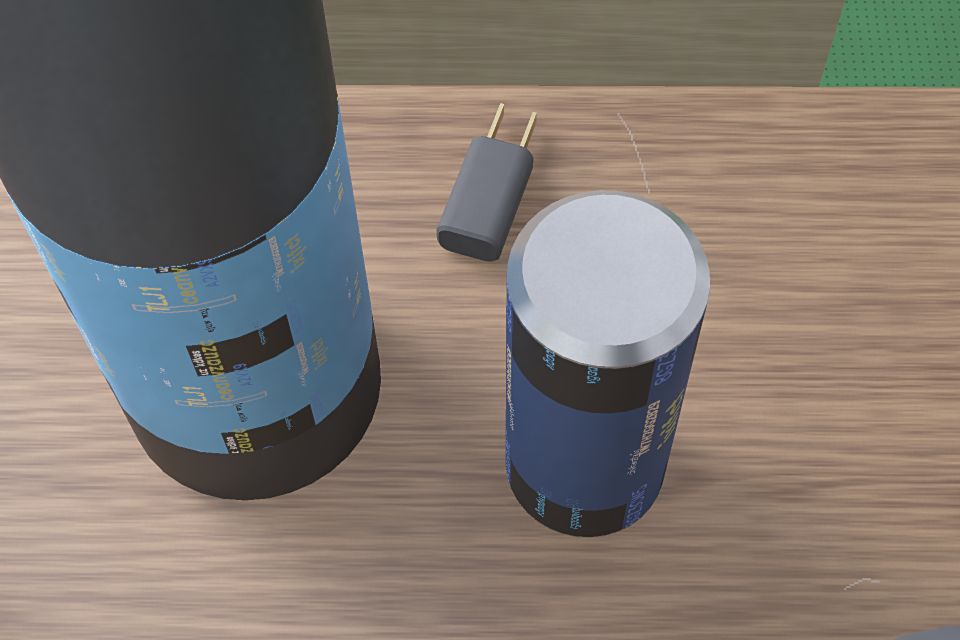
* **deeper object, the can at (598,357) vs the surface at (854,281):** surface at (854,281)
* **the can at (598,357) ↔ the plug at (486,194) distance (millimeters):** 171
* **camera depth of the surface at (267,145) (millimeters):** 350
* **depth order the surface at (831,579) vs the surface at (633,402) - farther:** surface at (831,579)
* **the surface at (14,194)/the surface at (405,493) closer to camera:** surface at (14,194)
